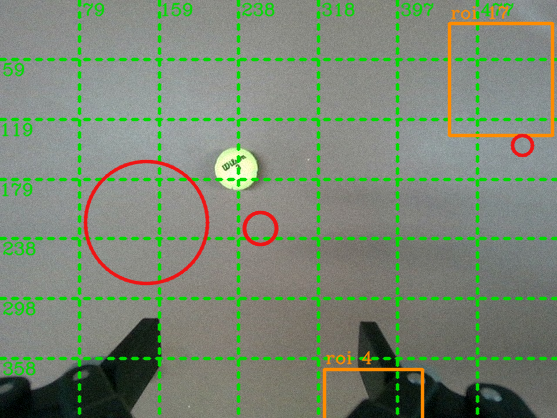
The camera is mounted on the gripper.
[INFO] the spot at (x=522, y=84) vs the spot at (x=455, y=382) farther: the spot at (x=455, y=382)
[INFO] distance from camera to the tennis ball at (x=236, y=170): 528 mm
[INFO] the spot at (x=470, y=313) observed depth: 639 mm
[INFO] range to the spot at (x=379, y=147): 584 mm
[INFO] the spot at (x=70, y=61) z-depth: 549 mm
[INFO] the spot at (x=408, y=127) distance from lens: 580 mm
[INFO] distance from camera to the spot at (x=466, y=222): 610 mm
